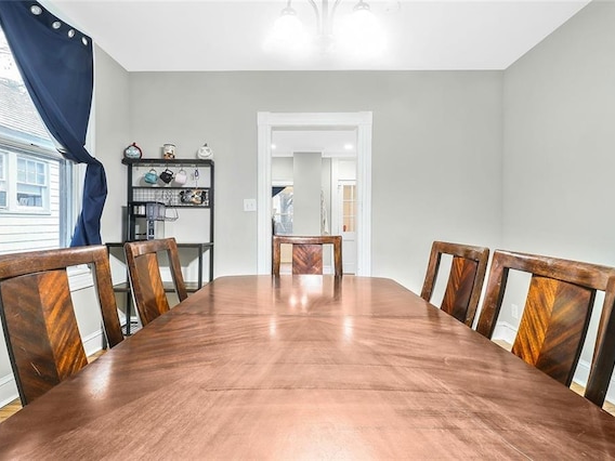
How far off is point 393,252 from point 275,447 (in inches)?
119

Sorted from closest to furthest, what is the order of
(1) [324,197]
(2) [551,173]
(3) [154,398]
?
(3) [154,398] → (2) [551,173] → (1) [324,197]

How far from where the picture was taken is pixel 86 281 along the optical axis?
2616 mm

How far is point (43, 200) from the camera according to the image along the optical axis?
2329 mm

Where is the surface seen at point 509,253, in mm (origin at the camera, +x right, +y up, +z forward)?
(601, -70, 1093)

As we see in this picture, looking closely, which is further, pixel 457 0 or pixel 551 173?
pixel 551 173

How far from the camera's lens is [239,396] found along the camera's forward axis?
594 millimetres

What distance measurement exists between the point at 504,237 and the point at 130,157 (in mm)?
3464

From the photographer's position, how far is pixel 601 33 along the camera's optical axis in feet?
7.57

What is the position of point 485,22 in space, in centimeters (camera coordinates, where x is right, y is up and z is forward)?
(125, 147, 258)

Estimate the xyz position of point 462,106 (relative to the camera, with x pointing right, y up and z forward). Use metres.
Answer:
(1.42, 1.14, 3.35)

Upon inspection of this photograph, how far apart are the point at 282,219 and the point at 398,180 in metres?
5.83

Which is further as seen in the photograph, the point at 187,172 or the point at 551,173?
the point at 187,172

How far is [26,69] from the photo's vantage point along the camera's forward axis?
198cm

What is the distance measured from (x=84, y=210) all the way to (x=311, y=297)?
1.98 m

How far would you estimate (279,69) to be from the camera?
3285 mm

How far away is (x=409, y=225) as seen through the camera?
3373 millimetres

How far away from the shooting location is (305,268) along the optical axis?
2255 millimetres

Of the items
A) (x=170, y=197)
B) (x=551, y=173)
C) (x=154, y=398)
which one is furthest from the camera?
(x=170, y=197)

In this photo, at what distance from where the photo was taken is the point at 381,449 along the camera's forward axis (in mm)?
455

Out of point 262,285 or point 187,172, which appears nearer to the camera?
point 262,285

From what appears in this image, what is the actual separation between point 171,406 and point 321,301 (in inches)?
33.7

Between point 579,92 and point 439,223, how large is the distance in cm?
139
